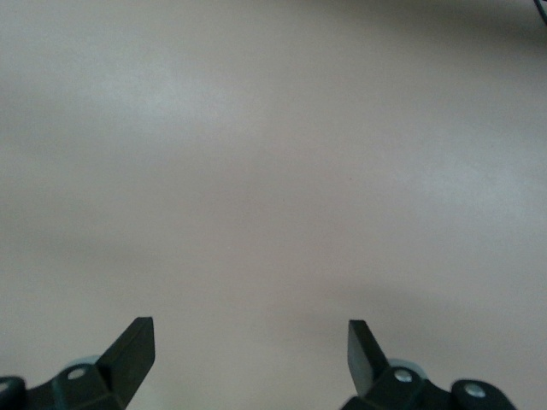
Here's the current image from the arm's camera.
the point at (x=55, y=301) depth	59.1 centimeters.
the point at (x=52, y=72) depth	55.6 centimeters.
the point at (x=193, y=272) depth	58.1 centimeters.
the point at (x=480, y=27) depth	53.4 centimeters.
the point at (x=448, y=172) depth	55.7 centimeters.
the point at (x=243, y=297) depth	58.4 centimeters.
